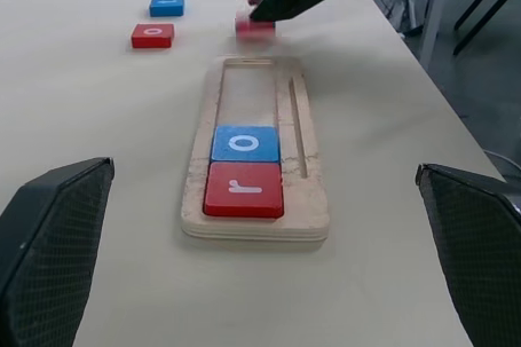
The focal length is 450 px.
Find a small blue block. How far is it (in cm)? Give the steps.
Pixel: (163, 6)
Endpoints: (150, 6), (183, 6)
Apparent size = 183 − 150 = 33 px
Real size ≈ 2.9 cm
Distance from the camera = focal length × real size / apparent size = 450 × 2.9 / 33 = 39.5 cm
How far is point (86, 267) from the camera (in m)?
0.085
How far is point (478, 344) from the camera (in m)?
0.080
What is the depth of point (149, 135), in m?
0.236
